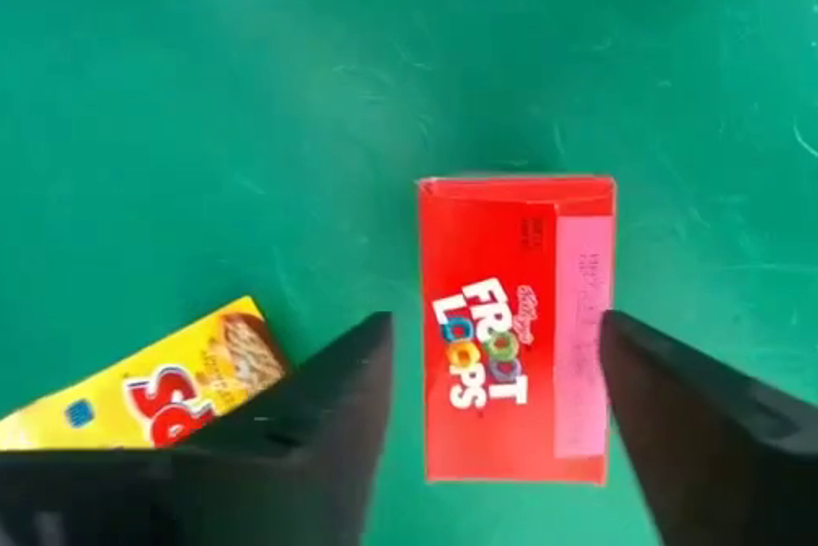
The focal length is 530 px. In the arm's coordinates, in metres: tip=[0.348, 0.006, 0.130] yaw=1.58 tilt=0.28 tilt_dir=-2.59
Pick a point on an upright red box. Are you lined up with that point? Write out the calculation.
Upright red box: at (515, 326)
Going straight down, the gripper lands at: (512, 330)
Error right in the image ≈ 0.001 m
Error up in the image ≈ 0.000 m
Image right, in the arm's axes = (cos(yaw), sin(yaw)) = (cos(1.58), sin(1.58)) = (-0.009, 1.000)
Image up, in the arm's axes = (-sin(yaw), cos(yaw)) = (-1.000, -0.009)
Move = error right · image right + error up · image up = 0.001 · (-0.009, 1.000) + 0.000 · (-1.000, -0.009) = (0.000, 0.001) m
Target = tip + move = (0.348, 0.006) + (0.000, 0.001) = (0.348, 0.007) m
Distance to move = √(0.000² + 0.001²) = 0.001 m
Lined up (within 0.02 m)? 0.001 < 0.02, so yes
